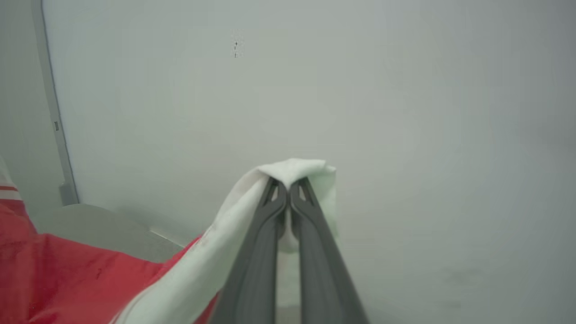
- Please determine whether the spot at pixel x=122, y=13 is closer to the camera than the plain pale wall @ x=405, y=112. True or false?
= False.
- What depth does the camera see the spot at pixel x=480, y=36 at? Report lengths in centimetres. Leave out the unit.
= 37.6
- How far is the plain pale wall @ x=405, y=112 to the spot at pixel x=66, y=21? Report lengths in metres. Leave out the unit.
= 1.098
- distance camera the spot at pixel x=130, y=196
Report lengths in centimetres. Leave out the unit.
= 85.3
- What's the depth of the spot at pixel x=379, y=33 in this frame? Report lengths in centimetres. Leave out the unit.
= 42.9
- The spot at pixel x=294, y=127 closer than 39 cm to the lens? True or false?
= False.
